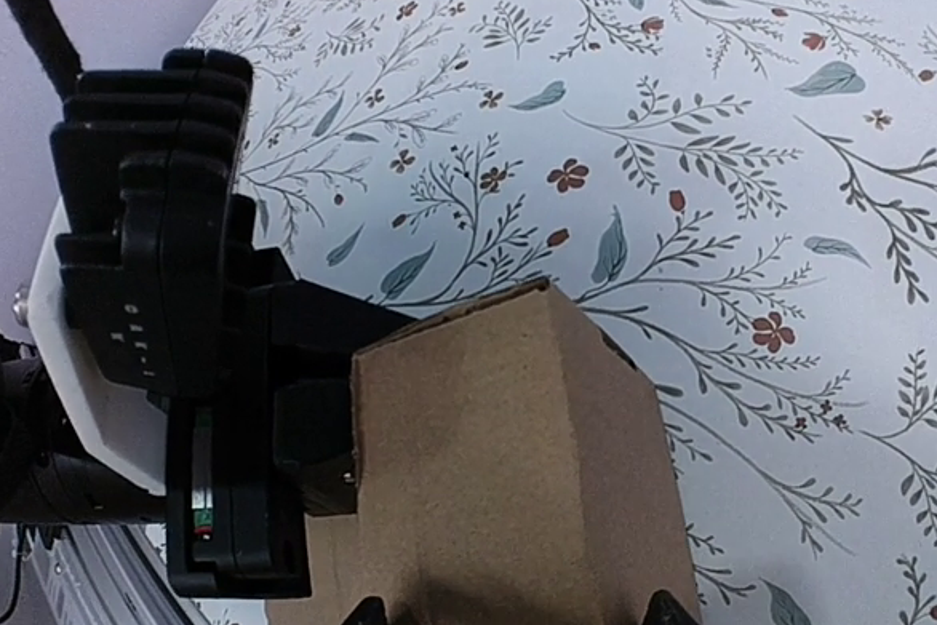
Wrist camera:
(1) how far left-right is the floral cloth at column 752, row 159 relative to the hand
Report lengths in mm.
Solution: 94 mm right.
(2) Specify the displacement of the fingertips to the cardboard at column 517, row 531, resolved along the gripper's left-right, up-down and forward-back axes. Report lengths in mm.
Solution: 1 mm right / 18 mm up / 6 mm forward.
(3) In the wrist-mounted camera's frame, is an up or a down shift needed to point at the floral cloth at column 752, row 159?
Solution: Up.
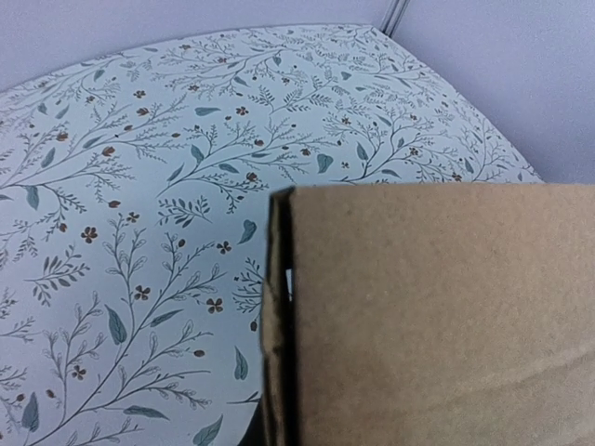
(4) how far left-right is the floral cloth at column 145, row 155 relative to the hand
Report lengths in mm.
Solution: 163 mm left.
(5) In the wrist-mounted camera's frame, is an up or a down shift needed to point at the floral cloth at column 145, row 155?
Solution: Up.
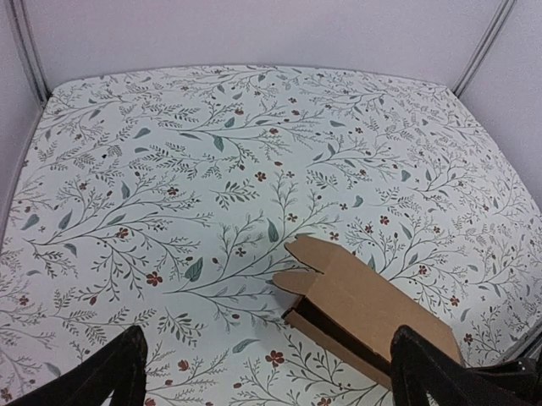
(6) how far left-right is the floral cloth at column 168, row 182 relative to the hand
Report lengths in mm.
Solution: 142 mm left.
